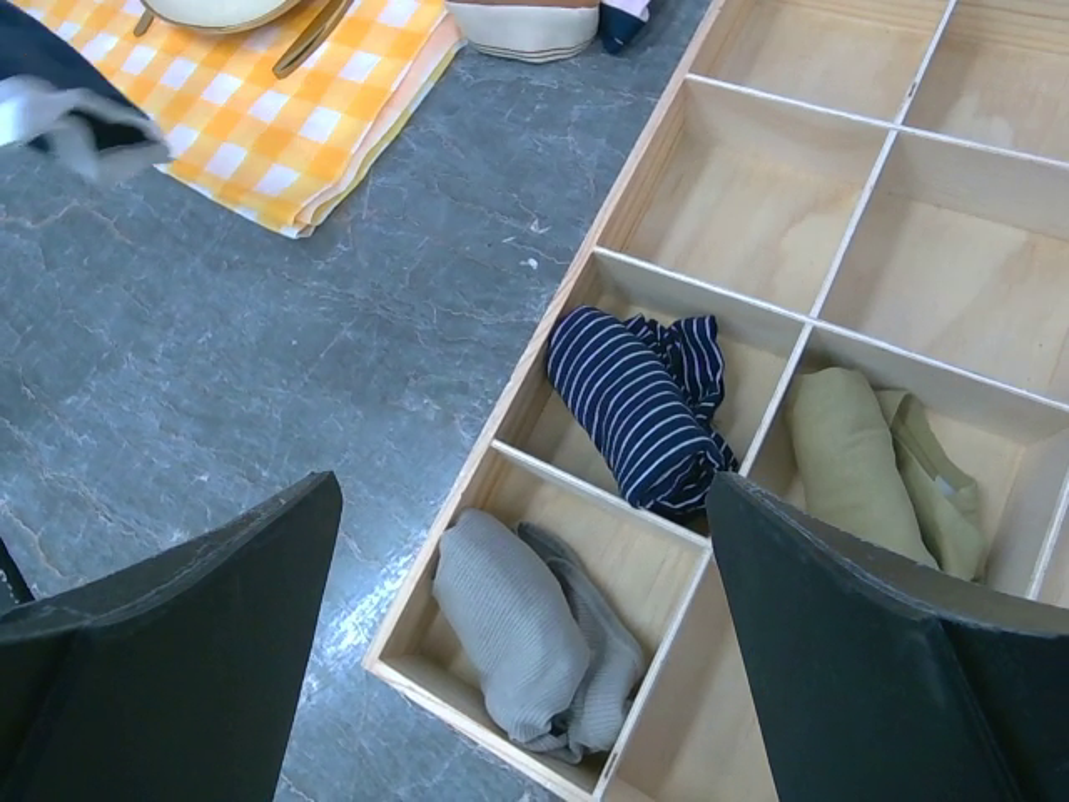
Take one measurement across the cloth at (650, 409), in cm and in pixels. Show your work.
Physical size: about 6.8 cm
Opposite edges: (579, 419), (721, 400)
Apparent size = sqrt((721 - 579)^2 + (419 - 400)^2) = 143 px
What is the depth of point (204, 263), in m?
0.442
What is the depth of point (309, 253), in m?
0.424
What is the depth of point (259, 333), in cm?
41.2
